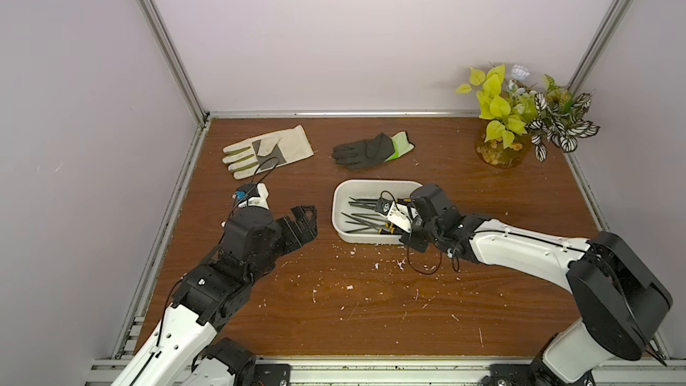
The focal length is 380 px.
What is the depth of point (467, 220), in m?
0.682
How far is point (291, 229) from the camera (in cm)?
66.2
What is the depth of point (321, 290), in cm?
87.9
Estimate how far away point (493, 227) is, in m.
0.627
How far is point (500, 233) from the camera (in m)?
0.605
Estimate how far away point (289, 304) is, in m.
0.860
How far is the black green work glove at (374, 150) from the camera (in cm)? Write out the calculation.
Opposite edges: (336, 159), (412, 141)
True size ~ 24.4 cm
Size in the image = sqrt((412 - 336)**2 + (159 - 141)**2) = 78 px
Depth = focal length * true size / size in the image = 380 * 24.4 / 78 = 118.9 cm
